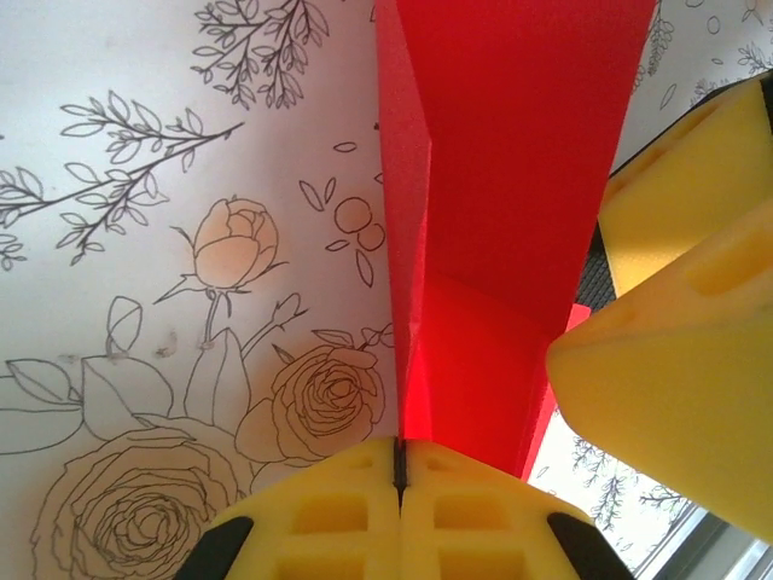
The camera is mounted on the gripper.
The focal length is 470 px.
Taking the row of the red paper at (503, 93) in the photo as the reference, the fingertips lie below it.
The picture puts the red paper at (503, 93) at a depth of 91 mm.
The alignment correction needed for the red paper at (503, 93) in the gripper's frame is 20 mm right and 67 mm up.
